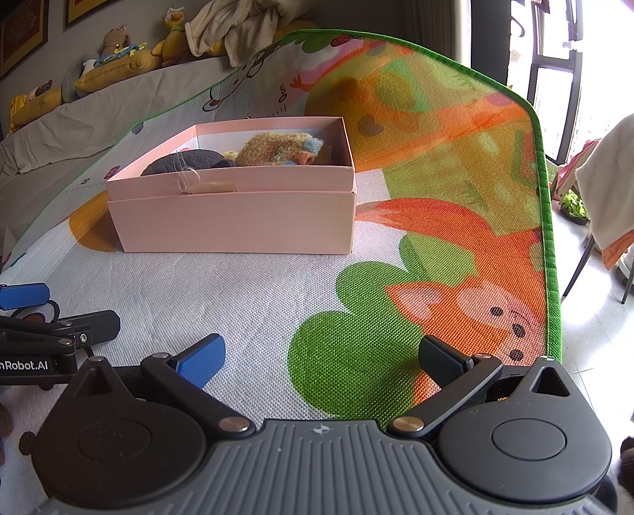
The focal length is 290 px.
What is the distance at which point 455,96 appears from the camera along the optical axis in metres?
0.31

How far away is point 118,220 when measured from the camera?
0.645ft

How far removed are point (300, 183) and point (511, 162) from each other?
0.24 meters

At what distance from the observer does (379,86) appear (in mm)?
355

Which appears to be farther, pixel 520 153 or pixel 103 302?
pixel 520 153

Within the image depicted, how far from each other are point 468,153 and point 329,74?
0.857ft

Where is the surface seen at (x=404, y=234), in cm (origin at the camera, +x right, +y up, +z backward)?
(6.8, 2.6, -23.5)

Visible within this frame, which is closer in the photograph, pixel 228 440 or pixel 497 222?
pixel 228 440

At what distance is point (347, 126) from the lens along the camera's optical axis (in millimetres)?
377

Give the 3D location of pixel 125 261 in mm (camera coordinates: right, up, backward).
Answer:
(-169, 5, -216)

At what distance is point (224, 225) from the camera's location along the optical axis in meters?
0.20

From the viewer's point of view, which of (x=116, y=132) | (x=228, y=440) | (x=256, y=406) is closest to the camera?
(x=228, y=440)

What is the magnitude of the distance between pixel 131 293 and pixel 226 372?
10.6cm

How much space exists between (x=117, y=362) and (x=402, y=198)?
0.911ft

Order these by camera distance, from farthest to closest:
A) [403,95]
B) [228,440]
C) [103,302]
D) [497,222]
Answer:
1. [403,95]
2. [497,222]
3. [103,302]
4. [228,440]

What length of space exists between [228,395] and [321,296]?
0.08 m

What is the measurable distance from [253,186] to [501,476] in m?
0.18

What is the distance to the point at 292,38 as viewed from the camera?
1.603 feet

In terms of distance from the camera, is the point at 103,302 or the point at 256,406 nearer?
the point at 256,406

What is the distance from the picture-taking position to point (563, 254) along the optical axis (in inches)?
44.82

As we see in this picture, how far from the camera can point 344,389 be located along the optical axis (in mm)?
135

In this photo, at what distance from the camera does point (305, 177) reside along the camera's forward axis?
0.17m

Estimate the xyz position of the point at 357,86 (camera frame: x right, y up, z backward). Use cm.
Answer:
(5.3, 26.2, -37.1)
